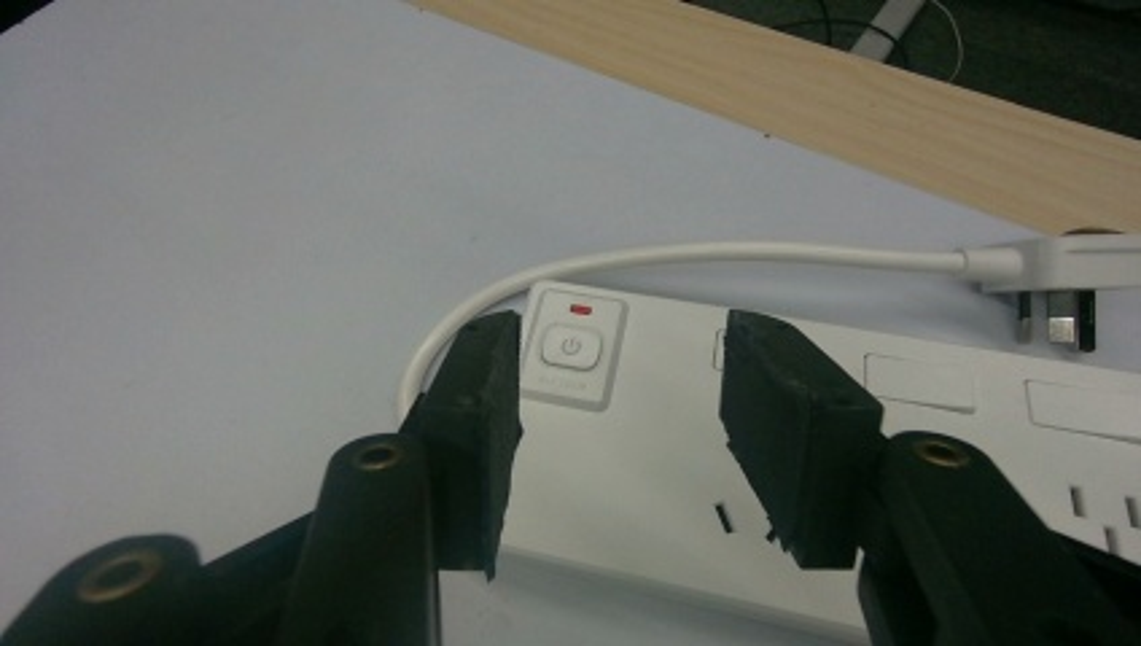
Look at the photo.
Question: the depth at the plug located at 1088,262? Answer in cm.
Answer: 17.5

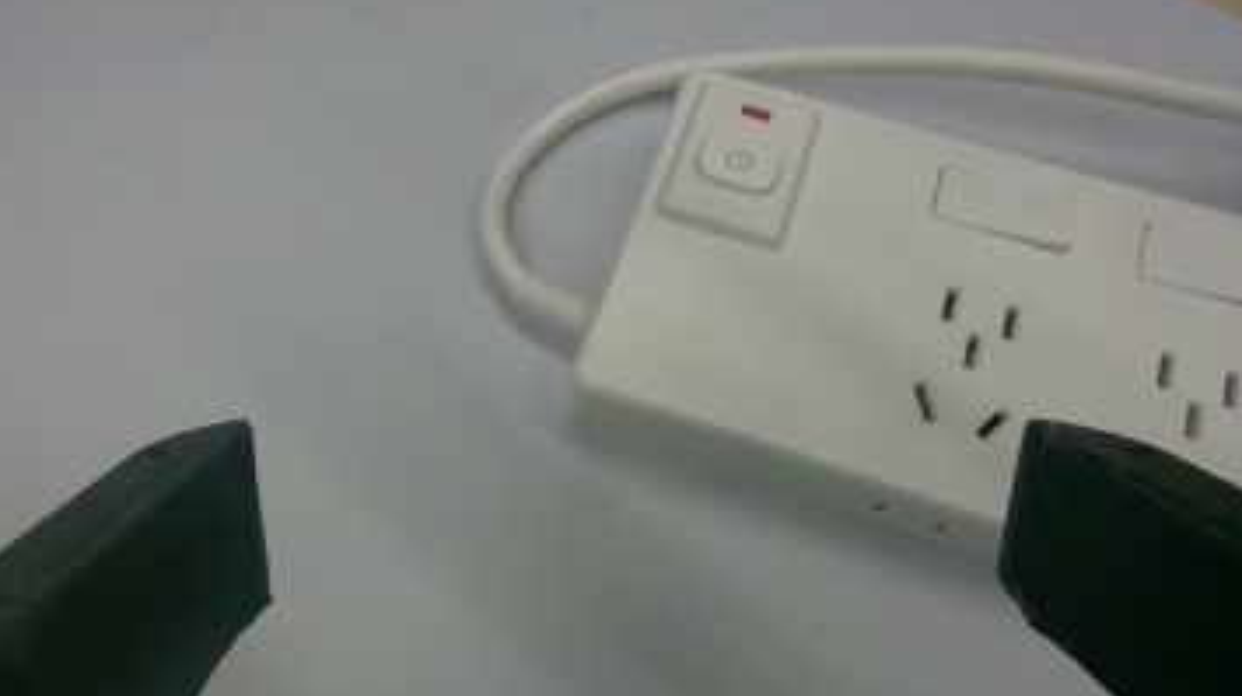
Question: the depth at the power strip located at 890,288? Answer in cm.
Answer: 16.2

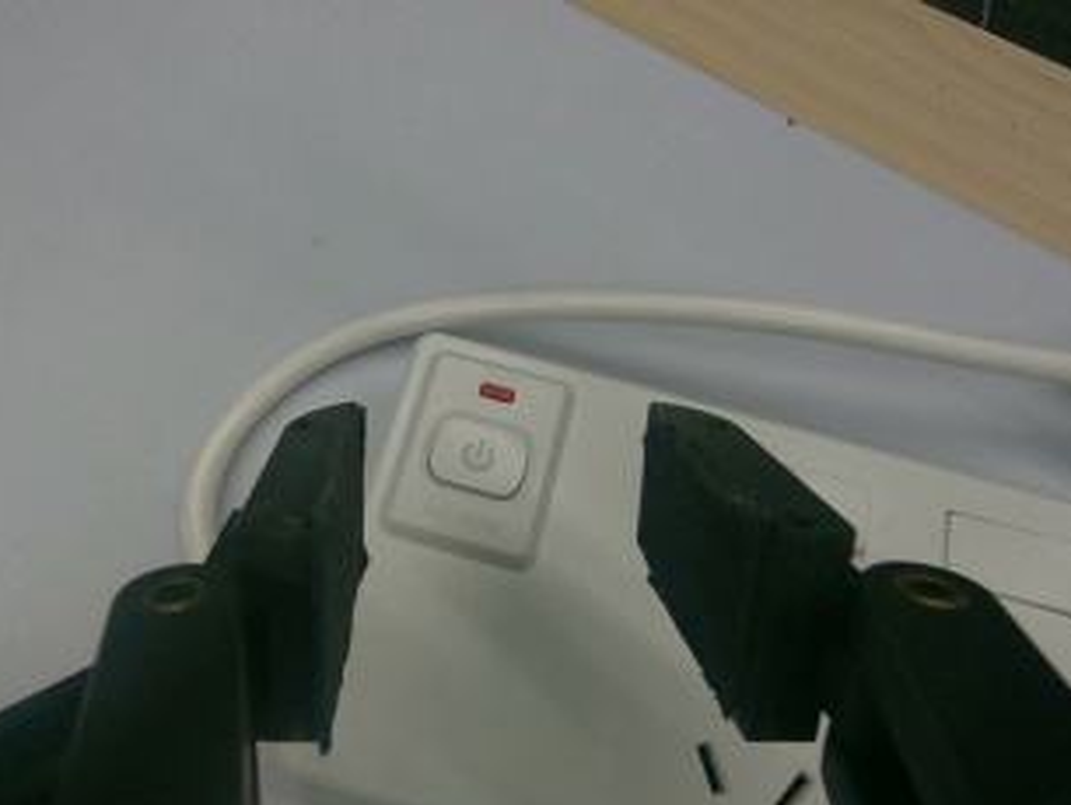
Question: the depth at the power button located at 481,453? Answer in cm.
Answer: 14.2

